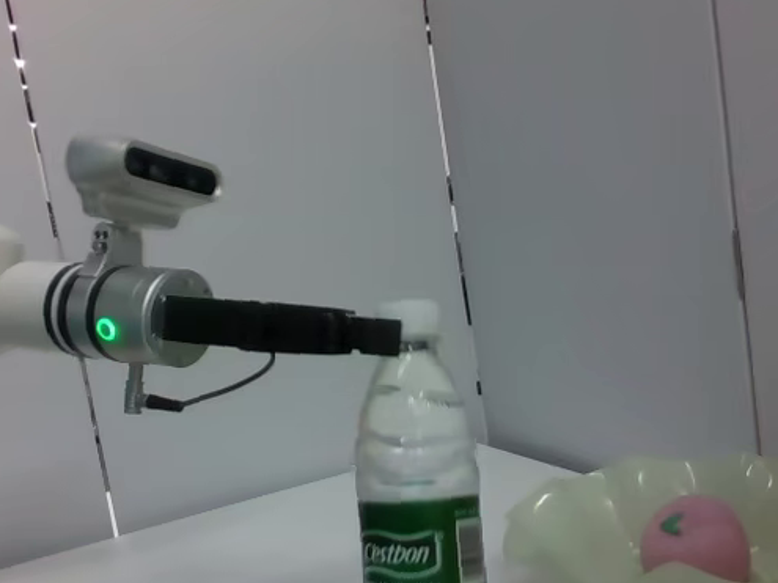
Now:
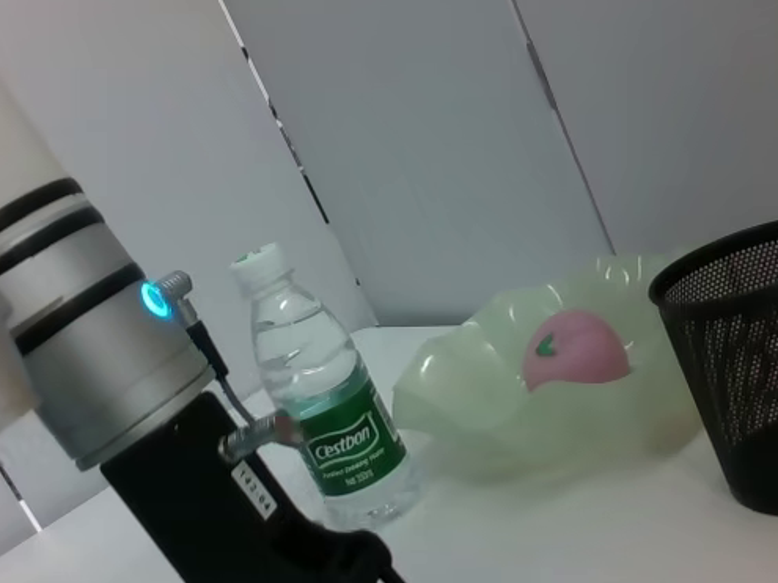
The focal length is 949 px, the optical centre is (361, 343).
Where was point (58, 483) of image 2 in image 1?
[149, 497]
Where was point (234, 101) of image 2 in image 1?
[423, 195]
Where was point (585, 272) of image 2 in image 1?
[728, 463]
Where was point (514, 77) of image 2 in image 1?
[710, 256]
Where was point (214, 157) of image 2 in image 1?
[387, 241]
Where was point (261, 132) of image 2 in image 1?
[437, 231]
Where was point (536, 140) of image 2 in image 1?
[714, 320]
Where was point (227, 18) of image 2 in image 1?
[440, 120]
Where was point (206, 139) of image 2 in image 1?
[386, 222]
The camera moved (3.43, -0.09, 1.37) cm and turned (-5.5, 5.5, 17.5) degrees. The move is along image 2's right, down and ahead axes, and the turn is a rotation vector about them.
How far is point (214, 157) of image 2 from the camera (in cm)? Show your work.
Match in image 1: (387, 241)
Lens distortion: small
Without the rotation = (387, 241) rotated by (5.5, -5.5, -17.5) degrees = (250, 159)
Shift in x = 250 − 214 = 36 px
Pixels from centre = 250 − 361 = -111 px
Depth = (focal length × move right − pixels from centre × move ahead) / shift = (949 × 3.43 − (-111) × 1.37) / 36 = (3255.07 − (-152.07)) / 36 = 3407.14 / 36 = 94.6 cm
